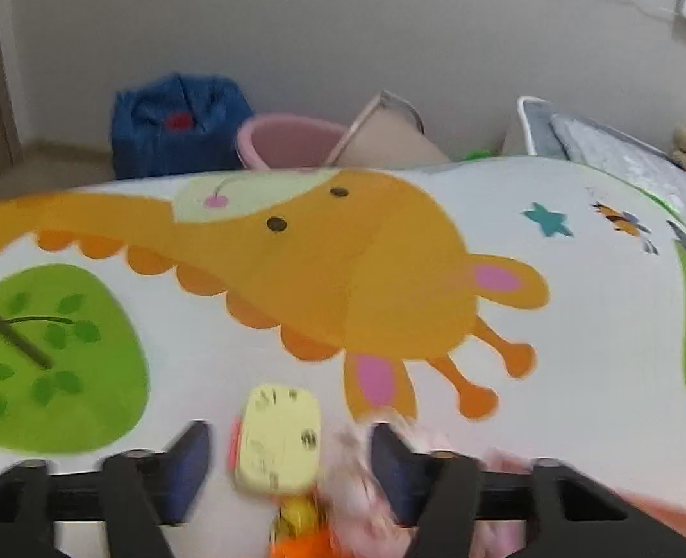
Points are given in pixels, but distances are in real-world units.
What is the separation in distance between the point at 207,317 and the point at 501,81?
3.055 feet

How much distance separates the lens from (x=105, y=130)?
130.2 cm

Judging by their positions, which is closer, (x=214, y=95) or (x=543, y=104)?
(x=543, y=104)

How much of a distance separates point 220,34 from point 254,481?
1131 millimetres

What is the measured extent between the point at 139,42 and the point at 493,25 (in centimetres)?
89.3

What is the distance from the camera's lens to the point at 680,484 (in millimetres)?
239

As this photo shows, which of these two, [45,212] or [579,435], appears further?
[45,212]

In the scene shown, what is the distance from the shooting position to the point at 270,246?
0.314 m

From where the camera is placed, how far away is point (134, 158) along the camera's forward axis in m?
0.965

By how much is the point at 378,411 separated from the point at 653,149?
0.935m

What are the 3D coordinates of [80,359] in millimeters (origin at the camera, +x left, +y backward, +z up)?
(153, -246, -46)

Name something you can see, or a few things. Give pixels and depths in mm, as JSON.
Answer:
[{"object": "yellow toy", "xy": [279, 451], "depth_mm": 205}]

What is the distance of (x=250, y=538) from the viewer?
193 millimetres

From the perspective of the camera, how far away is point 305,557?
6.77 inches

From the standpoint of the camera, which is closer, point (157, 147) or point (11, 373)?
point (11, 373)

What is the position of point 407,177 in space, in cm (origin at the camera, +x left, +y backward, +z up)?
(-5.4, -38.8, 8.4)

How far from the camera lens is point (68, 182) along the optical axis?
129.6cm

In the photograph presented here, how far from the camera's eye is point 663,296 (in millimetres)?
339
